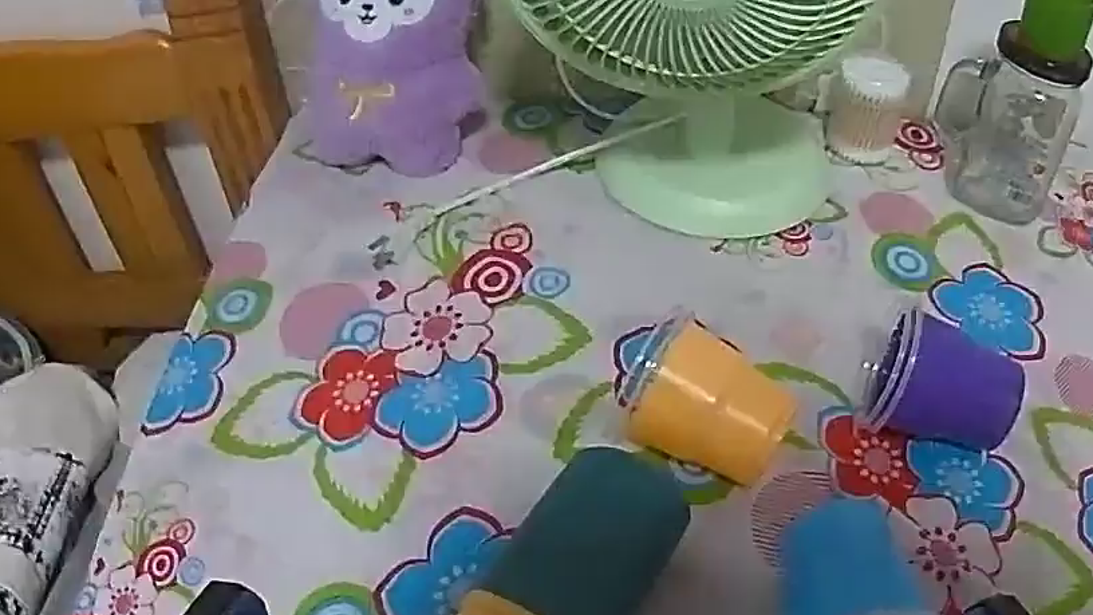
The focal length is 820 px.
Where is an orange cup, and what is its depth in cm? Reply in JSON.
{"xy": [698, 401], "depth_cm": 39.0}
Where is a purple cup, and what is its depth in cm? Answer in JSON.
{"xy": [935, 382], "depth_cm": 39.4}
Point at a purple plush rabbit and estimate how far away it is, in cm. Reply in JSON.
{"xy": [393, 81], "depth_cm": 54.5}
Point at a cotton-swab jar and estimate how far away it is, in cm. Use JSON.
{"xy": [868, 86], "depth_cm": 56.9}
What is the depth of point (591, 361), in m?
0.48
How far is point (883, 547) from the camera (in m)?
0.34
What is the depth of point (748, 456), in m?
0.39
